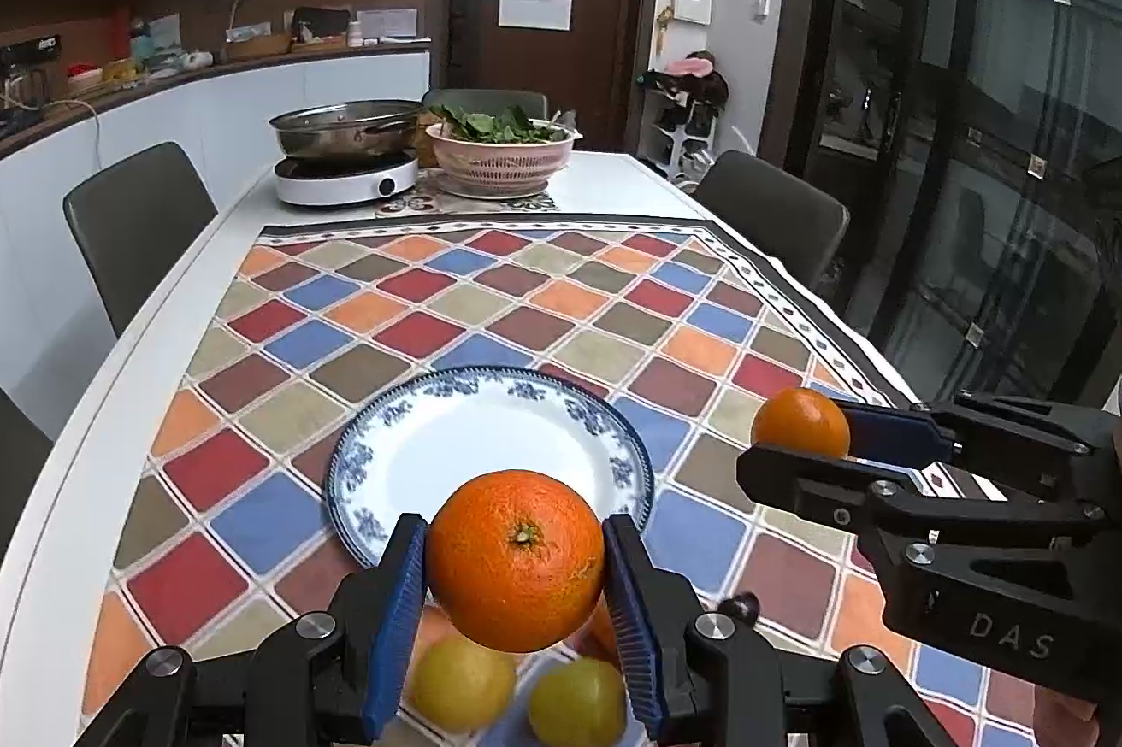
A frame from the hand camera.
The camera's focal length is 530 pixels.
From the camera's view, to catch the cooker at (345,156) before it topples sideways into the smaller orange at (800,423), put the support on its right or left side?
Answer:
Right.
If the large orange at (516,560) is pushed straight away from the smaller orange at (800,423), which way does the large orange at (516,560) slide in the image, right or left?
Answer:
Left.
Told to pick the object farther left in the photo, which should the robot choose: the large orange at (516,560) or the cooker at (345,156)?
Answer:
The cooker.
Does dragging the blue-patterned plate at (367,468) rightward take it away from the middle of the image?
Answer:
No.
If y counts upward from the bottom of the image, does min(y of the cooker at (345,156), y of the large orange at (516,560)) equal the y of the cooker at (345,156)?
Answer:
No.
